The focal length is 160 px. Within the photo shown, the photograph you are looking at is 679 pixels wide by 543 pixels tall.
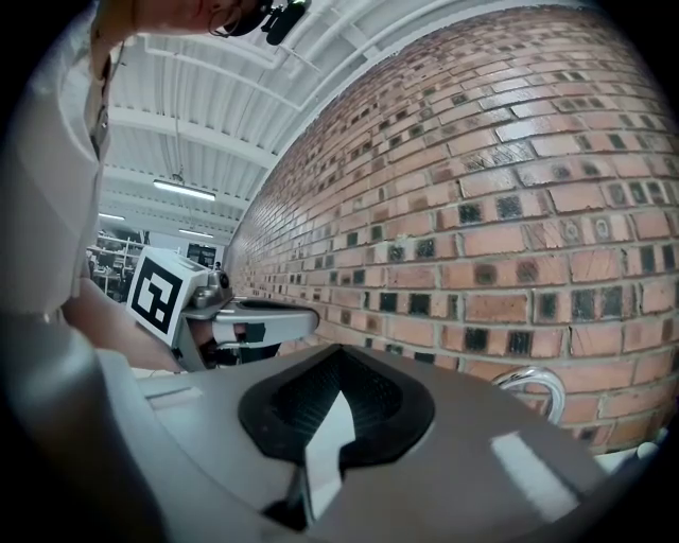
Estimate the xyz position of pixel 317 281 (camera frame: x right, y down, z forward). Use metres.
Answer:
(-0.093, 0.052, 0.602)

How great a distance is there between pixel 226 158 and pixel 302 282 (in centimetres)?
285.6

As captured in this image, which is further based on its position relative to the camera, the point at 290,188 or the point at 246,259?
the point at 246,259

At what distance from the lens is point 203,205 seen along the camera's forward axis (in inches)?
125.60

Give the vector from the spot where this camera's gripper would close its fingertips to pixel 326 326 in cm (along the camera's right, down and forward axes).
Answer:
(-4.8, 14.7, 42.4)

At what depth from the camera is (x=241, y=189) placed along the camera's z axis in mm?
2866

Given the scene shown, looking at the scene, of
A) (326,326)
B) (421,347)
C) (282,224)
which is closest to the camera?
(421,347)

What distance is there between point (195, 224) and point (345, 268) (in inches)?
221.51

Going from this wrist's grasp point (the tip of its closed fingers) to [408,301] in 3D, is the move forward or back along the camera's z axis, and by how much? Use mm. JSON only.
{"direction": "forward", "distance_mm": 230}

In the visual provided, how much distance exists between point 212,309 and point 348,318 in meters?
0.385

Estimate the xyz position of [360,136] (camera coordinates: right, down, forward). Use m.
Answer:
(0.074, -0.541, 0.547)

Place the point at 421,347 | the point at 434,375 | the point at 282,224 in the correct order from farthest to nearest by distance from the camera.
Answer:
the point at 282,224 > the point at 421,347 > the point at 434,375

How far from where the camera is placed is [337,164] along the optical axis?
626 mm

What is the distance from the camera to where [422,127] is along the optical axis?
1.132 ft

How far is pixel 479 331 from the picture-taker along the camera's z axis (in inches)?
8.82

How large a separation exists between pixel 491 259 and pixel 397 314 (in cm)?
22.6

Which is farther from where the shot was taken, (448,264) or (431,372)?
(448,264)

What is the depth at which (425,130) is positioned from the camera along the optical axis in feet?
1.106

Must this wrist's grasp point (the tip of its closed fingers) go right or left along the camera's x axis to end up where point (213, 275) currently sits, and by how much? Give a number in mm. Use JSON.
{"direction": "left", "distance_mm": 133}

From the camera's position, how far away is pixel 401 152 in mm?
395

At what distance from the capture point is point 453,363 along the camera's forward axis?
0.244 metres

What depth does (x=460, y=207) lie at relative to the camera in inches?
10.79

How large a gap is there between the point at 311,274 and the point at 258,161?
2198 millimetres

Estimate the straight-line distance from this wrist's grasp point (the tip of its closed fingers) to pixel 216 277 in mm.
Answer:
144

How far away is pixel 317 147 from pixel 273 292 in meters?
0.924

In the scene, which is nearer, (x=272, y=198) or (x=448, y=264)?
(x=448, y=264)

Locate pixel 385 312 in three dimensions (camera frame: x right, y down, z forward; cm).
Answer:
(10.6, 10.8, 37.5)
